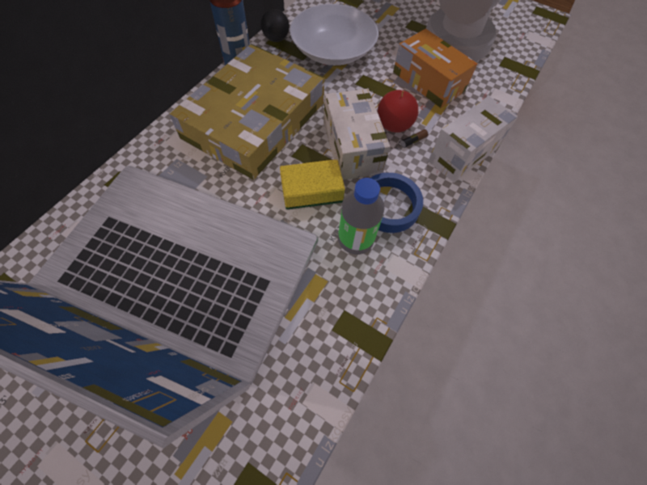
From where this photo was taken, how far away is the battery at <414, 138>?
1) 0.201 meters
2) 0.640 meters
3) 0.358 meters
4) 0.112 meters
2
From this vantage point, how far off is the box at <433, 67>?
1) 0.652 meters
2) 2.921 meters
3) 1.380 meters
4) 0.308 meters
1
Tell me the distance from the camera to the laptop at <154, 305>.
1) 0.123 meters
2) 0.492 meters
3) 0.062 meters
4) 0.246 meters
2
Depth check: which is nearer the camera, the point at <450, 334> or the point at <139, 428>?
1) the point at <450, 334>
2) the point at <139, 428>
2
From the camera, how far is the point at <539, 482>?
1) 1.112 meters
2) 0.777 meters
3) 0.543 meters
1
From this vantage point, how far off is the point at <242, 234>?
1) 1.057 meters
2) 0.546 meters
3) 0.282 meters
2
